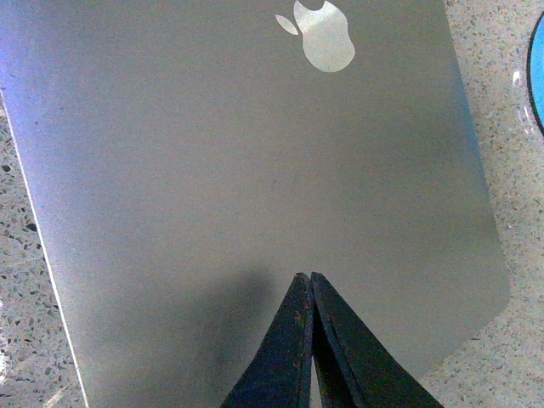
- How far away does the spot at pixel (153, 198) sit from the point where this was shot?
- It's 10.3 centimeters away.
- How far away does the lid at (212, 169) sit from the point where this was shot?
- It's 11.3 centimeters away.
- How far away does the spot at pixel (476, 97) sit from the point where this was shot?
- It's 21.2 centimeters away.
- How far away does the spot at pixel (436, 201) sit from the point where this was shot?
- It's 18.1 centimeters away.
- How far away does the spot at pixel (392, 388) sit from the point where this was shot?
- It's 5.9 centimeters away.
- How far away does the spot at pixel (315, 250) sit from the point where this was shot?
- It's 13.3 centimeters away.
